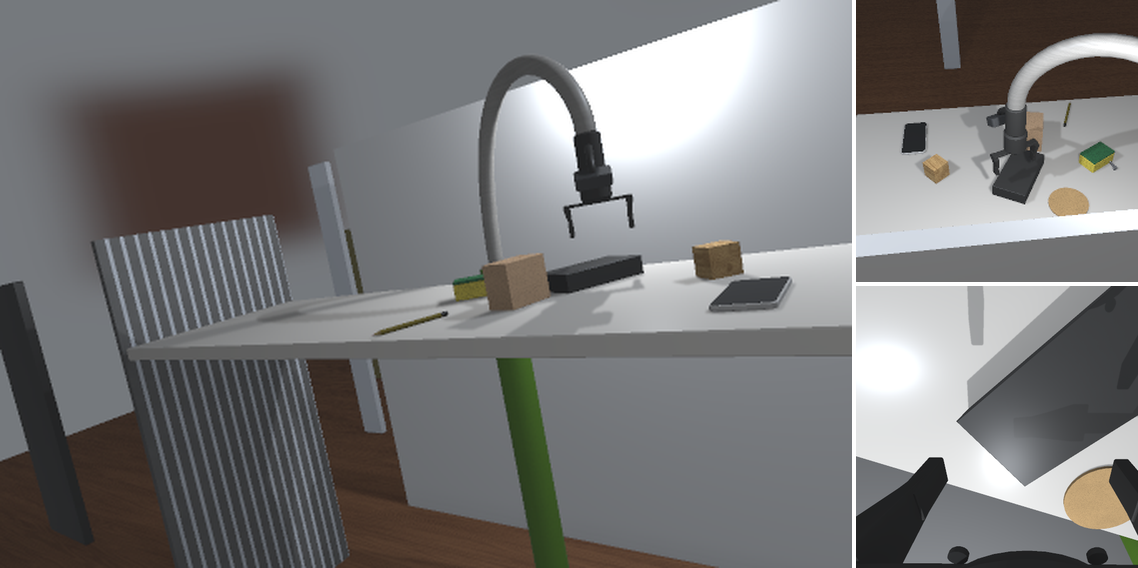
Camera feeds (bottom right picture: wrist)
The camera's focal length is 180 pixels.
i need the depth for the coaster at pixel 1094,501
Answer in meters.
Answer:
Approx. 0.210 meters
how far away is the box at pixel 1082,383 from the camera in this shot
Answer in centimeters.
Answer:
Approx. 12.8 centimeters
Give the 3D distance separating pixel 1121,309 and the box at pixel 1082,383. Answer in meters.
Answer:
Approx. 0.052 meters
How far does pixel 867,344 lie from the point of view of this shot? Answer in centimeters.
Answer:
Approx. 18.2 centimeters
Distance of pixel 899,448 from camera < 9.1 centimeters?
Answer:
No
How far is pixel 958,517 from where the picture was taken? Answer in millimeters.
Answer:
Approx. 595 millimeters
